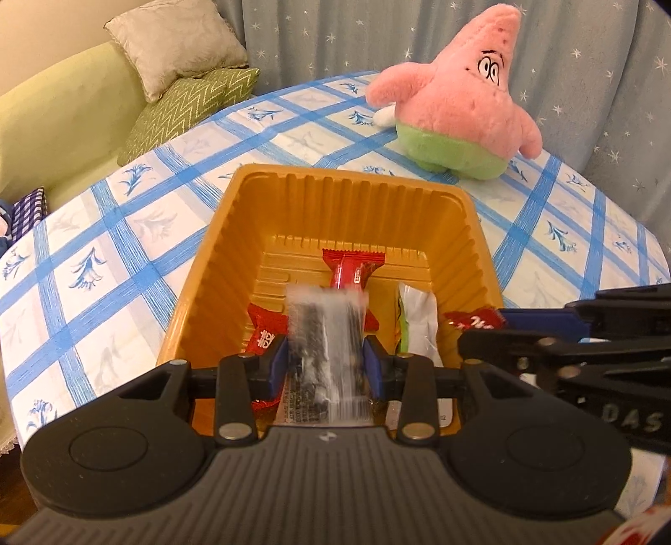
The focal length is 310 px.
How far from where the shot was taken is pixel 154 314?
239mm

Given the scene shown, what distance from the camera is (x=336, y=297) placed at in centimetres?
16.1

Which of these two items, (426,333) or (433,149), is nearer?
(426,333)

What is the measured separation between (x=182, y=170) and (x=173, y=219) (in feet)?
0.304

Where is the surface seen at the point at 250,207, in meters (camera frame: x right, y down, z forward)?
(-0.067, -0.050, 0.263)

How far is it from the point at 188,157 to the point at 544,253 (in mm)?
474

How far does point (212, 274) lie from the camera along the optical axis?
0.201m

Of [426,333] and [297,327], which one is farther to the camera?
[426,333]

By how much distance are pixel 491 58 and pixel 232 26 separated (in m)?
1.079

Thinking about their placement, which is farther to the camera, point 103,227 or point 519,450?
point 103,227

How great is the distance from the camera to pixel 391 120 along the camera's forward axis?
427 mm

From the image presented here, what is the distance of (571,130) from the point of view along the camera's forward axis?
1.349 ft

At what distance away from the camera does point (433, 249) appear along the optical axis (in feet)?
0.935

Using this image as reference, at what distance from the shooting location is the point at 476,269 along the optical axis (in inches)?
8.45

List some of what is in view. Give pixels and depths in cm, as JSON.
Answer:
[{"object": "ribbed golden plastic tray", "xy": [269, 235], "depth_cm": 29.2}]

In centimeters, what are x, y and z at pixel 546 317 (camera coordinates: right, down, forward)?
(10.8, 2.6, 12.5)

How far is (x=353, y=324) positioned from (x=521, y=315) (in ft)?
0.287

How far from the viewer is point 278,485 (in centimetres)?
4.3
